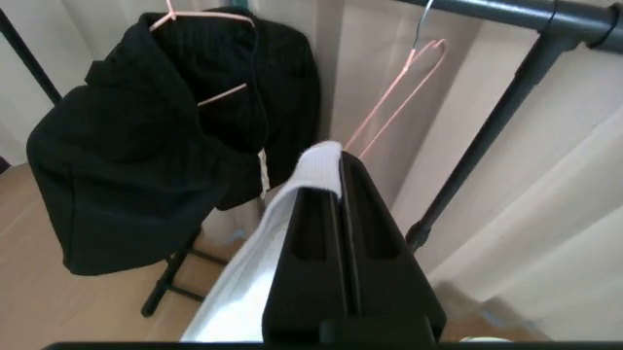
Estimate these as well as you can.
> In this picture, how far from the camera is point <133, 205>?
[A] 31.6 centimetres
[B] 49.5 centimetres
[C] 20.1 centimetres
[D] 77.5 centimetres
[B]
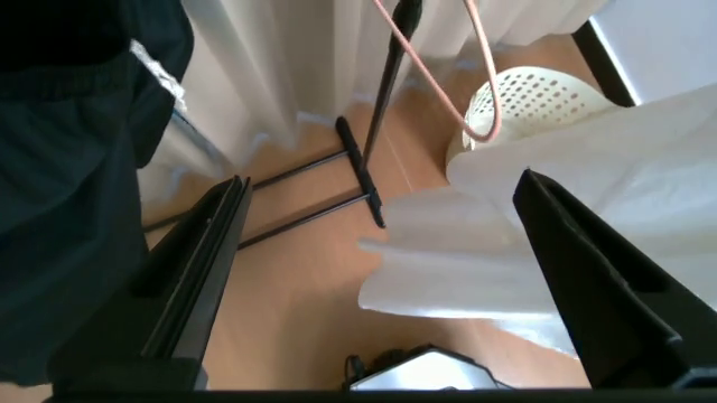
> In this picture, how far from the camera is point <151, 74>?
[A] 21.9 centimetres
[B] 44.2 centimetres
[B]
